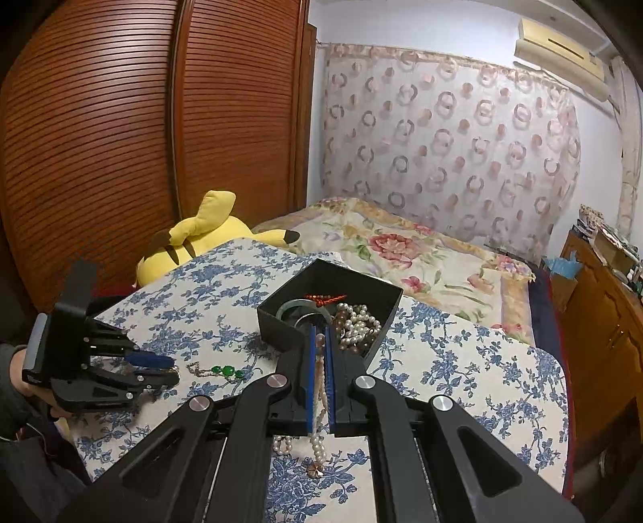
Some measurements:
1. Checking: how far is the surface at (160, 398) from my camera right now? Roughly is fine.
0.2 m
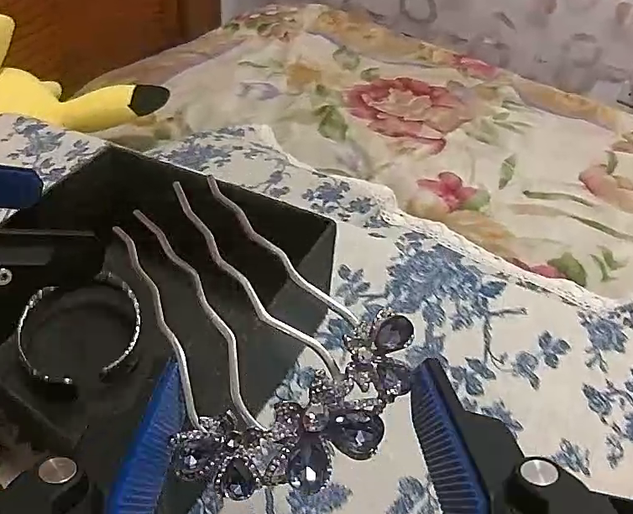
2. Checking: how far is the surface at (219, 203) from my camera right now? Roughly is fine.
0.2 m
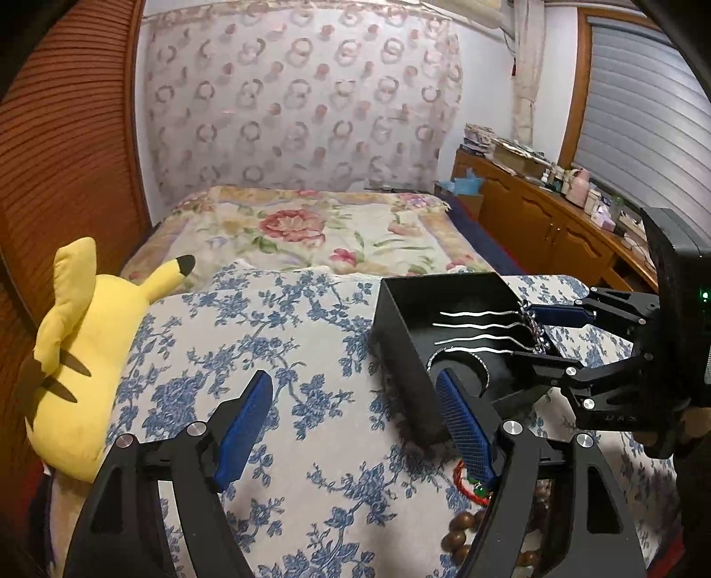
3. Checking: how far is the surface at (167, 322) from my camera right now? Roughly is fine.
0.2 m
